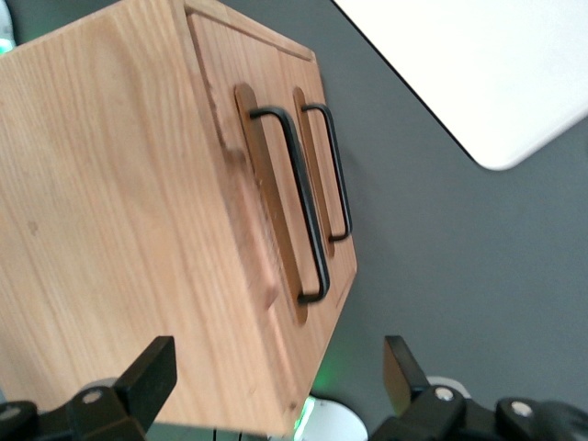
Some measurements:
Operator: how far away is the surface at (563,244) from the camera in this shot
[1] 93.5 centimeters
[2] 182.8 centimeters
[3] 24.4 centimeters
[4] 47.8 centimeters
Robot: 4
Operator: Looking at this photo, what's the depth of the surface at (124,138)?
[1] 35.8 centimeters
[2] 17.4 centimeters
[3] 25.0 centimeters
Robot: 3
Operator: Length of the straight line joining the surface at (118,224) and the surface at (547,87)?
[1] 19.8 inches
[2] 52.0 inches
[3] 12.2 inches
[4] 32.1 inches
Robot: 1
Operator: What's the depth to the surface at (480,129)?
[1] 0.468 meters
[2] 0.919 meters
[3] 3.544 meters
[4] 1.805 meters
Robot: 1
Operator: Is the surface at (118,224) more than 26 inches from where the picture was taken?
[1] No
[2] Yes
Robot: 1
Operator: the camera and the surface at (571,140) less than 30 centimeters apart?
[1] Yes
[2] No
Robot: 2
